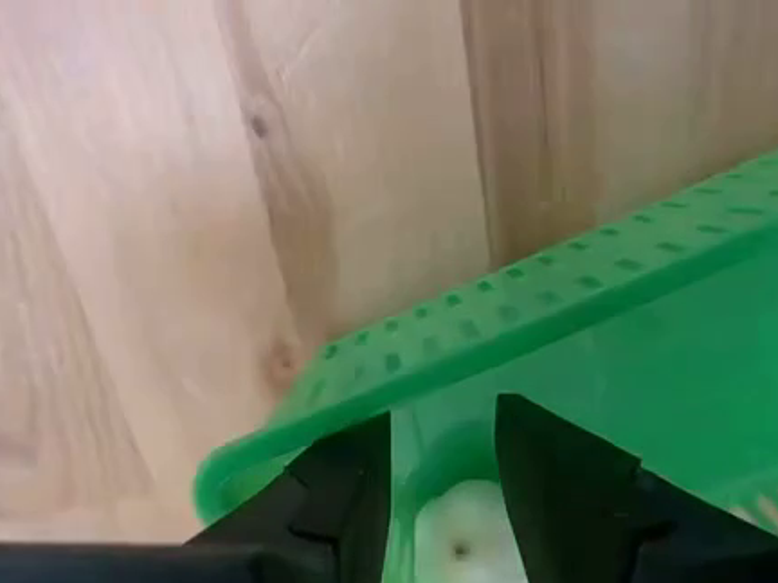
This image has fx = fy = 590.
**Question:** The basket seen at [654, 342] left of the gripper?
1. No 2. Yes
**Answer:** 1.

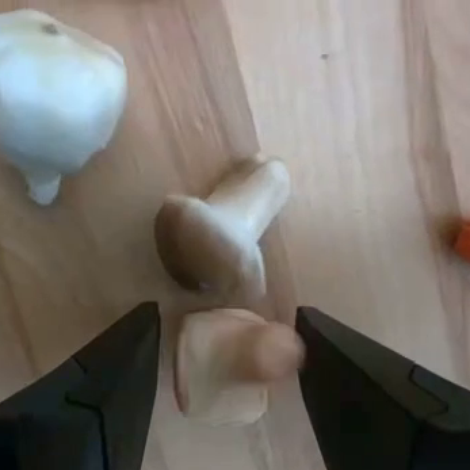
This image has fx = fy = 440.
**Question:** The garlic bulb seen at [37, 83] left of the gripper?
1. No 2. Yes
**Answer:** 2.

